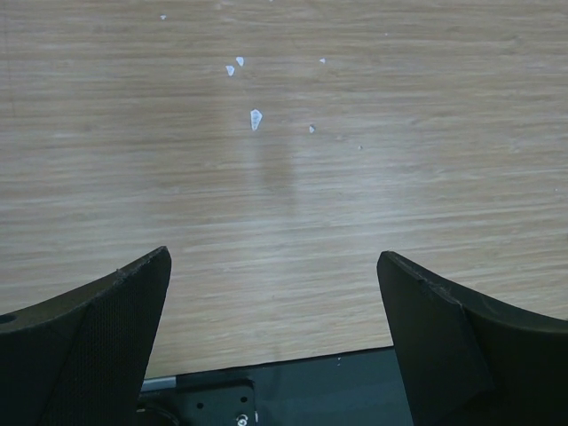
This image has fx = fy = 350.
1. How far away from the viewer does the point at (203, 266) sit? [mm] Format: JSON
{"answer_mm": 298}
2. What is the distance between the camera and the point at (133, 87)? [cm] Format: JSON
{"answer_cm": 26.0}
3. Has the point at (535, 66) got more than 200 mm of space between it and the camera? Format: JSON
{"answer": true}
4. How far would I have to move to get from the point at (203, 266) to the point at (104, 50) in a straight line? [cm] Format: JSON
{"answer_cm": 18.2}
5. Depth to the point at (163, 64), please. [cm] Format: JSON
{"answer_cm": 26.0}
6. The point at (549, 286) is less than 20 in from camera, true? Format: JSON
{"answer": true}
